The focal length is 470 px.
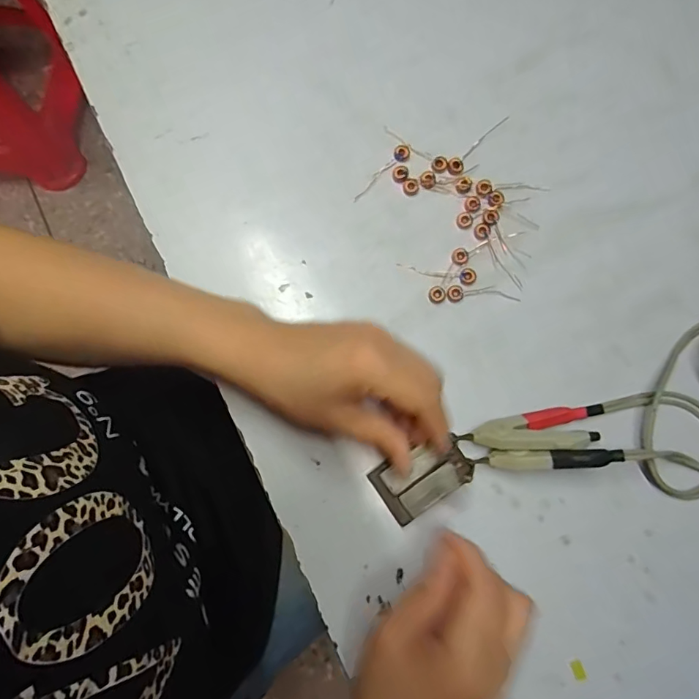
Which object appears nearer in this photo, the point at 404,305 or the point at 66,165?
the point at 404,305

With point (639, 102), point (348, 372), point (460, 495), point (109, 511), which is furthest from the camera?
point (639, 102)

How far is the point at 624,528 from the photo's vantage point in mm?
342

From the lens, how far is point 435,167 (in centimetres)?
38.8

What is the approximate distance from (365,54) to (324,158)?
105mm

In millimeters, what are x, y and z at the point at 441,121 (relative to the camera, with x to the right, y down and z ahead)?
(77, -191, 398)

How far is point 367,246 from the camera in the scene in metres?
0.38

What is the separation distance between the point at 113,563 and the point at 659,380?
14.81 inches

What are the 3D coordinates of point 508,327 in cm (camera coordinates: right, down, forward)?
(12.3, -1.7, 36.6)

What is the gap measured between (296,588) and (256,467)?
0.17 m

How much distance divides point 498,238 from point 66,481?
32.8 centimetres

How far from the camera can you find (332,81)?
15.96 inches

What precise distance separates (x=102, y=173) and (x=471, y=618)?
130.4cm

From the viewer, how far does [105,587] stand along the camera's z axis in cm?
20.3

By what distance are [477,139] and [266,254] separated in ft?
0.65

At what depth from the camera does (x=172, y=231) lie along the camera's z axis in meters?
0.38

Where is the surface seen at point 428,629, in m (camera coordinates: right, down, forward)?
(0.042, 0.148, 0.250)

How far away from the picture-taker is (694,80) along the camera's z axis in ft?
1.38

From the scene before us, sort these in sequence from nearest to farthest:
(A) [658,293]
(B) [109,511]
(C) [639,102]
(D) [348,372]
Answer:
(B) [109,511], (D) [348,372], (A) [658,293], (C) [639,102]

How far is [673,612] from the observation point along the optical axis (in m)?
0.33

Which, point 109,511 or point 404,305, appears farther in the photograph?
point 404,305

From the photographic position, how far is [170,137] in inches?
15.38
